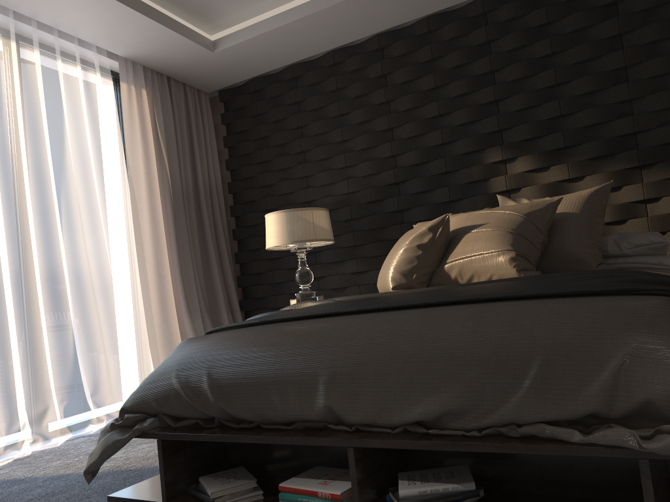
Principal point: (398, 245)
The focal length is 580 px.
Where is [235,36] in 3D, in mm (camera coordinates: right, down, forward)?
(-1157, -1482, 4089)

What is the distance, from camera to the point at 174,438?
6.46 ft

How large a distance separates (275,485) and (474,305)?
3.22 feet

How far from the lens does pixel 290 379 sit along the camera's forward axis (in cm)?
179

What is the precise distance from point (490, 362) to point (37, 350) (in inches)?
111

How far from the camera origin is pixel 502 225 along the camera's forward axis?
273 cm

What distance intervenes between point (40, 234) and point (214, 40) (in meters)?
1.81

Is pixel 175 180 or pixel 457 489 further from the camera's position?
pixel 175 180

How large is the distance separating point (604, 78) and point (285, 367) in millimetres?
2657

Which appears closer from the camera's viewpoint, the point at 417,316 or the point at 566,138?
the point at 417,316

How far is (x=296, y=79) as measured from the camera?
15.0ft

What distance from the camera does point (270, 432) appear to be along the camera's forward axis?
5.97 ft

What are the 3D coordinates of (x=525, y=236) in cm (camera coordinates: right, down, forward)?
(59, -4, 269)

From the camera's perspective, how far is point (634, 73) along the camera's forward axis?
133 inches

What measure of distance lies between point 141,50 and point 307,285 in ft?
6.62

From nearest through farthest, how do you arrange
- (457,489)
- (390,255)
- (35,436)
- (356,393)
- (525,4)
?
(457,489), (356,393), (390,255), (35,436), (525,4)

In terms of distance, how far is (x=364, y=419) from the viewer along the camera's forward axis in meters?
1.65

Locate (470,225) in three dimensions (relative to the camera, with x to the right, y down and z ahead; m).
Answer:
(0.36, -0.10, 2.85)

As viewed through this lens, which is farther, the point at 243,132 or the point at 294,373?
the point at 243,132

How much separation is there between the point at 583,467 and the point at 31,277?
3039mm

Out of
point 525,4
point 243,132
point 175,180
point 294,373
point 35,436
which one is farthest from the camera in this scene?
point 243,132

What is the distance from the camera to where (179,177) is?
4.41 meters

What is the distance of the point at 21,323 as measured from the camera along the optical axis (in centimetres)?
318
